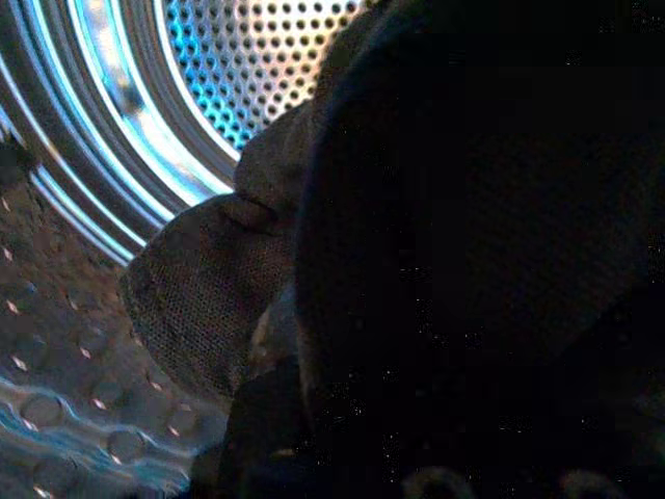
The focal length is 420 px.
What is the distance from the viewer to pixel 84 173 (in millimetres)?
403

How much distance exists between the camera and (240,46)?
0.40 metres

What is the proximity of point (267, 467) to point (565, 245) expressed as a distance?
5.5 centimetres

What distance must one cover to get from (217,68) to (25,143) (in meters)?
0.19

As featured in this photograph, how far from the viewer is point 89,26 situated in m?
0.37

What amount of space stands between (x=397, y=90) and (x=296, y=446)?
58 mm

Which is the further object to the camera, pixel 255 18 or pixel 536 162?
pixel 255 18

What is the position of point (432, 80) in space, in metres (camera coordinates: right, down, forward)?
(0.015, -0.024, 0.061)

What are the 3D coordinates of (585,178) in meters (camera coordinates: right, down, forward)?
(0.037, -0.009, 0.060)

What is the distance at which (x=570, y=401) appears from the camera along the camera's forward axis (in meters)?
0.07

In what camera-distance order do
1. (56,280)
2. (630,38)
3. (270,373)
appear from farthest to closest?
(56,280)
(270,373)
(630,38)

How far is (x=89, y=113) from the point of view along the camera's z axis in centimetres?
39.4

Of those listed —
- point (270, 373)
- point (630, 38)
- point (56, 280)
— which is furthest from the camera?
point (56, 280)

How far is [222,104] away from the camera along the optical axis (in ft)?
1.38

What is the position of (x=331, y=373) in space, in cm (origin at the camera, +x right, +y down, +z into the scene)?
(0.0, 2.2, 6.9)

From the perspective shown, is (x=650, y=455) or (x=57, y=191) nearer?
(x=650, y=455)

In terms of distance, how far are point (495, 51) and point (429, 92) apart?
0.036 ft

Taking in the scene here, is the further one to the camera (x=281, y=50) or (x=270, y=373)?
(x=281, y=50)

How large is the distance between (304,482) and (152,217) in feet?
1.35

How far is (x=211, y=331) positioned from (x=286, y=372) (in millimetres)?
26

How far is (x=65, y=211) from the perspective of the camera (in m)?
0.40

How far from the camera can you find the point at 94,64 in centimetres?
38.4

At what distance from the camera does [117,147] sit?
1.338 feet
